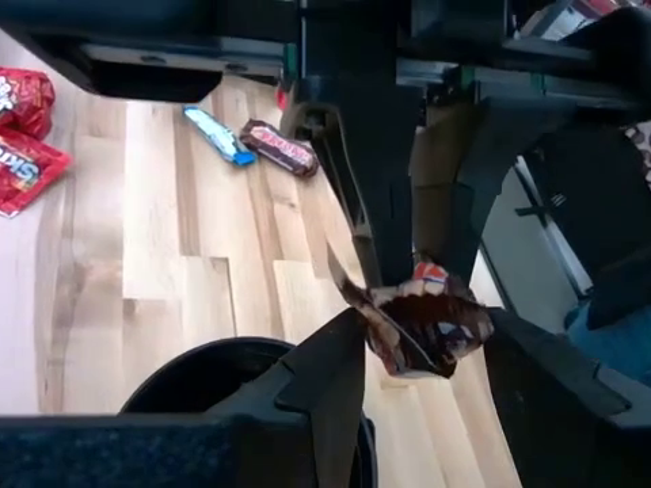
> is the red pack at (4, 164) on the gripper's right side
no
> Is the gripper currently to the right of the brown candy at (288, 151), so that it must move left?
yes
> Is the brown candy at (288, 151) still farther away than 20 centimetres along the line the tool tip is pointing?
yes
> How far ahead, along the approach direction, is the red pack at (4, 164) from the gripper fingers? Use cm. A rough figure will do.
25
